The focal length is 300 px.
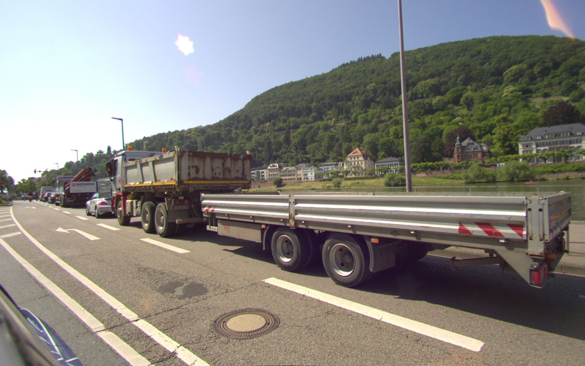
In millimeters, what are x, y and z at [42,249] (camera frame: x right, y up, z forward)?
(-6424, -1723, 7946)

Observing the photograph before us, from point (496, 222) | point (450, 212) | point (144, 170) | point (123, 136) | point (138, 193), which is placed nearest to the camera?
point (496, 222)

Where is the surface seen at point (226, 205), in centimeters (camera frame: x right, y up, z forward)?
(-134, -49, 665)

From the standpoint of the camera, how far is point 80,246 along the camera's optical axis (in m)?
8.50

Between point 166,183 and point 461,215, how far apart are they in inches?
305

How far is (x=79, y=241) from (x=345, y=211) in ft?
29.2

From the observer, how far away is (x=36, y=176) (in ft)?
194

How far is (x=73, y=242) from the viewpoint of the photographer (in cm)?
903

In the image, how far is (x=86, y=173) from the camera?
89.4 ft

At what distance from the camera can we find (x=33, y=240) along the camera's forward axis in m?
9.78

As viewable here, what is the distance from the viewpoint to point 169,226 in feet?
29.9

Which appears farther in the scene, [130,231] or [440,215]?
[130,231]

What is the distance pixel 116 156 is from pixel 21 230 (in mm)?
4599

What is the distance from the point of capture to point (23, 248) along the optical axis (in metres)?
8.40

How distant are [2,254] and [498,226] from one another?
33.6 feet

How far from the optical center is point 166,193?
9191 millimetres

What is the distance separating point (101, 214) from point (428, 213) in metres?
17.1

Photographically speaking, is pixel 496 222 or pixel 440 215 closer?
pixel 496 222

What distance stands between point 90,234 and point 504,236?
12181 mm

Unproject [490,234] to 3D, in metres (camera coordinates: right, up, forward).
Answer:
(2.06, -0.52, 3.09)

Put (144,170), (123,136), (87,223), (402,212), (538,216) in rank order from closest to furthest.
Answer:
(538,216)
(402,212)
(144,170)
(87,223)
(123,136)

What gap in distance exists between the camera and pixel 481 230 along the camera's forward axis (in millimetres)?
3219

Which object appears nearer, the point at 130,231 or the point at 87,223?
the point at 130,231
